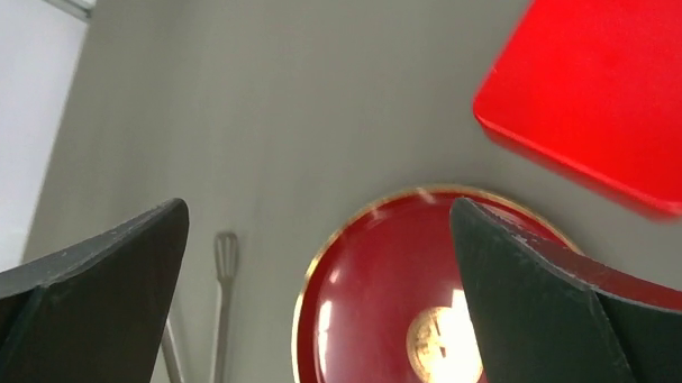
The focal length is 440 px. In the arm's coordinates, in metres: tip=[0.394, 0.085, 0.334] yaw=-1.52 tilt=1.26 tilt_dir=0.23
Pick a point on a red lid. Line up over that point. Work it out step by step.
Red lid: pixel (584, 92)
Where the gripper would land: (476, 269)
Gap right in the image ≈ 0.111 m
Gap up in the image ≈ 0.131 m
Image right, in the arm's axes = (cos(yaw), sin(yaw)) = (cos(-1.52), sin(-1.52)) = (0.051, -0.999)
Image up, in the arm's axes = (-sin(yaw), cos(yaw)) = (0.999, 0.051)
Move = gap right × image right + gap up × image up = 0.111 × (0.051, -0.999) + 0.131 × (0.999, 0.051) = (0.137, -0.104) m
New position = tip + move = (0.394, 0.085) + (0.137, -0.104) = (0.531, -0.019) m
Length of the move = √(0.137² + (-0.104)²) = 0.172 m
Lined up before moving (within 0.02 m)? 0.172 ≥ 0.02, so no
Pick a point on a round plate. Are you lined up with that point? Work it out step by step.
Round plate: pixel (385, 343)
Where the gripper would land: (476, 269)
Gap right in the image ≈ -0.095 m
Gap up in the image ≈ -0.068 m
Image right, in the arm's axes = (cos(yaw), sin(yaw)) = (cos(-1.52), sin(-1.52)) = (0.051, -0.999)
Image up, in the arm's axes = (-sin(yaw), cos(yaw)) = (0.999, 0.051)
Move = gap right × image right + gap up × image up = -0.095 × (0.051, -0.999) + (-0.068) × (0.999, 0.051) = (-0.073, 0.091) m
New position = tip + move = (0.394, 0.085) + (-0.073, 0.091) = (0.321, 0.176) m
Length of the move = √((-0.073)² + 0.091²) = 0.117 m
Lined up (within 0.02 m)? 0.117 ≥ 0.02, so no
